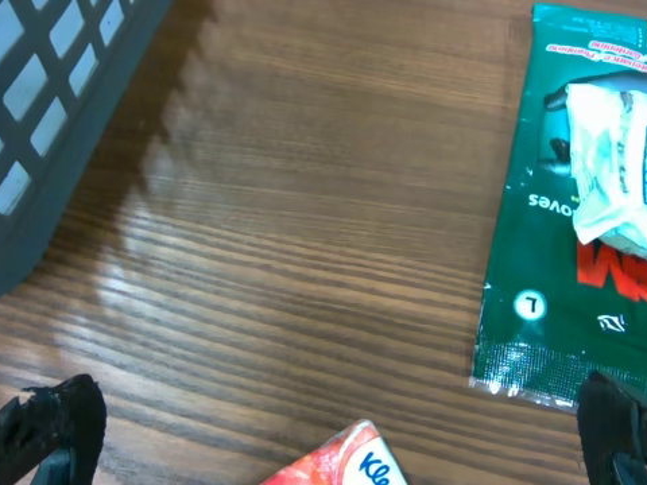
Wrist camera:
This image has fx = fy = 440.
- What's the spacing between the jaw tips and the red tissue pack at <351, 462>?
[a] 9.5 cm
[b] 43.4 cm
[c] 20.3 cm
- [a]
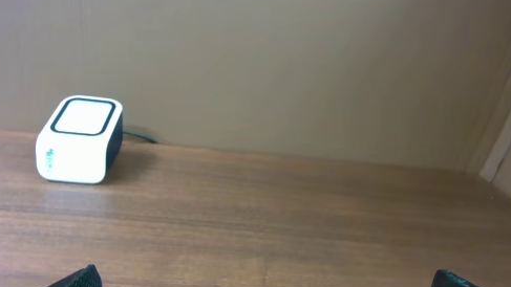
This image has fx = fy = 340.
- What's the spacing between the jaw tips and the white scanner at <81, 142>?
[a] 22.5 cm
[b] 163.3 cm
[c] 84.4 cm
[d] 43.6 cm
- [d]
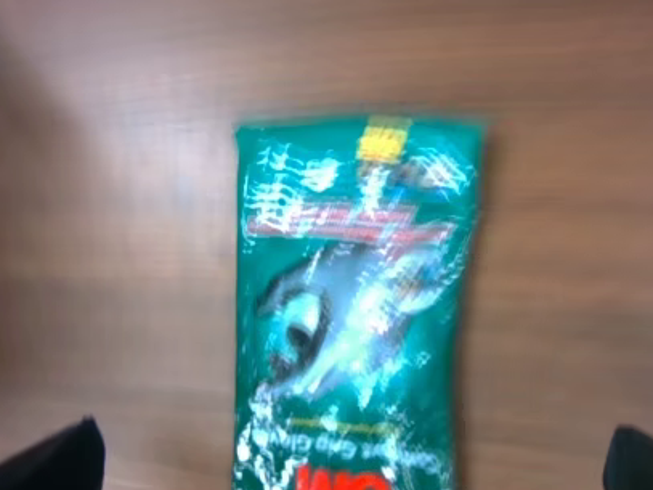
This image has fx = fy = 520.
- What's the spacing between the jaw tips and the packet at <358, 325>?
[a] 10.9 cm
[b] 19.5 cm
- [b]
